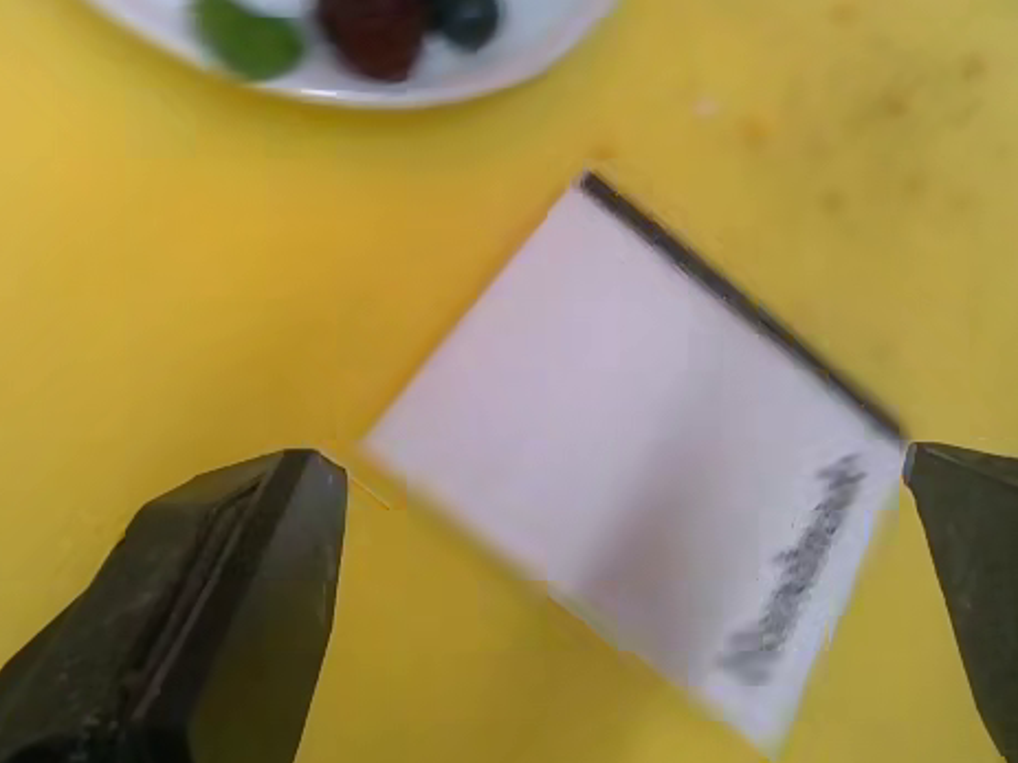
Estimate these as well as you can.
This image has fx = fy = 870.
**For a two-finger grasp, how wide is the matchbox?**
9.0 centimetres

**I'd like the distance from the camera to the matchbox.**
15.9 centimetres

